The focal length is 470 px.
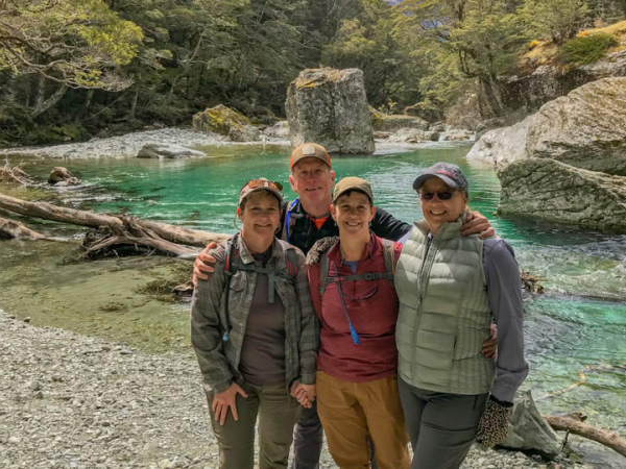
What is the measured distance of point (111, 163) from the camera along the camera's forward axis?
25579 mm

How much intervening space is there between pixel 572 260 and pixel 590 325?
10.2ft

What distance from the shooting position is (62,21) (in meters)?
11.7

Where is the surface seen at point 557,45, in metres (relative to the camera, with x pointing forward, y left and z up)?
(24.77, -13.13, 10.15)

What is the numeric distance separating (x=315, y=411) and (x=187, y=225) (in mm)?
9956

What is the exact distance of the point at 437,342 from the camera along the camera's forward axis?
2.28 m

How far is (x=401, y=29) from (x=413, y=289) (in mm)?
33503

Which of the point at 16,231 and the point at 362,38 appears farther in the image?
the point at 362,38

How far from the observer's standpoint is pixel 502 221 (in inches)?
466

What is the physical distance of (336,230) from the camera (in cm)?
309

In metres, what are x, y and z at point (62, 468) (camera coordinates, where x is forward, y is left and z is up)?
(3.33, 1.73, -1.62)

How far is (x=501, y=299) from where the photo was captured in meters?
2.16

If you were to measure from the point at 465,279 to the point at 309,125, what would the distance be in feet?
89.1

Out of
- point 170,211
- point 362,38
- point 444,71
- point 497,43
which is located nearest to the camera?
point 170,211

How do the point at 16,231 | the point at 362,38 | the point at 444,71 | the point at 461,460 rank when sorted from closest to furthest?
the point at 461,460, the point at 16,231, the point at 444,71, the point at 362,38

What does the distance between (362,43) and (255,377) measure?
54210 mm

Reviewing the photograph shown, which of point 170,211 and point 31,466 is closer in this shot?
point 31,466

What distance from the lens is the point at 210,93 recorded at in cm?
4624

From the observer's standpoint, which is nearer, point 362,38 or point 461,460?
point 461,460

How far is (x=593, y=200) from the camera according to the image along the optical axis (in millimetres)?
10539

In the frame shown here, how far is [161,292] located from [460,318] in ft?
20.0

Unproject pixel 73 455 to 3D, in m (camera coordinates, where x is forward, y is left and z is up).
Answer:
(3.49, 1.73, -1.60)

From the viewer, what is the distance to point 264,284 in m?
2.56
